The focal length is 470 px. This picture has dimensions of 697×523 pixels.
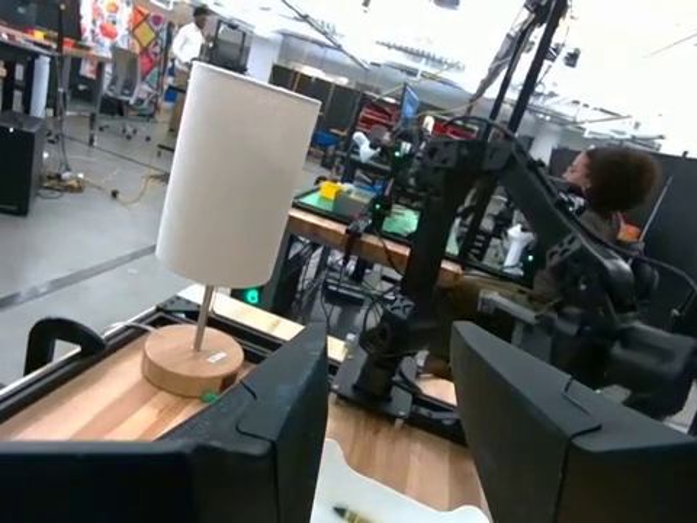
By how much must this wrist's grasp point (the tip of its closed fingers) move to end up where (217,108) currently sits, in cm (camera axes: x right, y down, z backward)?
(-15.4, -18.7, -40.5)

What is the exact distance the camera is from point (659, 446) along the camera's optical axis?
0.149 ft

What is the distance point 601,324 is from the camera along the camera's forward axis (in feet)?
1.522

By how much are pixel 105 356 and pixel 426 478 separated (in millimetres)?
470

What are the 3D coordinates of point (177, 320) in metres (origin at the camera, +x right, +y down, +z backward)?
(-0.282, 0.097, -0.776)

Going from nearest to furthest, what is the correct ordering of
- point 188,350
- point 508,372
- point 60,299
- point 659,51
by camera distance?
point 508,372, point 188,350, point 60,299, point 659,51

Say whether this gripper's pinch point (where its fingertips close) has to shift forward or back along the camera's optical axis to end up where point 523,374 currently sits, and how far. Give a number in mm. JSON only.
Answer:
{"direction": "back", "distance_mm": 31}

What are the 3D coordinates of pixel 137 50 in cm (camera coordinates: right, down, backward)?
(-247.2, -247.1, -549.1)

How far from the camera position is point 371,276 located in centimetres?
302.9

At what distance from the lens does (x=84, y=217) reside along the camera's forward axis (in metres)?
3.423

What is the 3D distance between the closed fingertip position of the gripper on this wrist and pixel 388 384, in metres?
0.651

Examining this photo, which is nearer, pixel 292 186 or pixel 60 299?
pixel 292 186

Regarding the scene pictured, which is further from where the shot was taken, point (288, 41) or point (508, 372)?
point (288, 41)

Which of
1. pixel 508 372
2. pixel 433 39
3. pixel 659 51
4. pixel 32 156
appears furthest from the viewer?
pixel 433 39

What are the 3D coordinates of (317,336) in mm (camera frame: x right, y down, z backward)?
(-6, 15, -97)

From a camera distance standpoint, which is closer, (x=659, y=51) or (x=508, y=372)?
(x=508, y=372)

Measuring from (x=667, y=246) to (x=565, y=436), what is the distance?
13.591ft

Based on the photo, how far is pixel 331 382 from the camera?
2.428 ft

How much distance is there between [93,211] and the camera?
3.591m

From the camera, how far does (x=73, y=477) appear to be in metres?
0.035

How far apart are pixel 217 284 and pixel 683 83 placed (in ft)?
16.996

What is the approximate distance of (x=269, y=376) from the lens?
76 mm

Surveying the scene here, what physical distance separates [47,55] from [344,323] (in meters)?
3.186

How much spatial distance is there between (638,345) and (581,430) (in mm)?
469

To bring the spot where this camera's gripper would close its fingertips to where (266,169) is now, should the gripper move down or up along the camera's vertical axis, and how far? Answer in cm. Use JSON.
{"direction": "up", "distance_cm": 12.8}

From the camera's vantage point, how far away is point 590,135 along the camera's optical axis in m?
4.759

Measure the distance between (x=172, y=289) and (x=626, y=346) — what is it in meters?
2.670
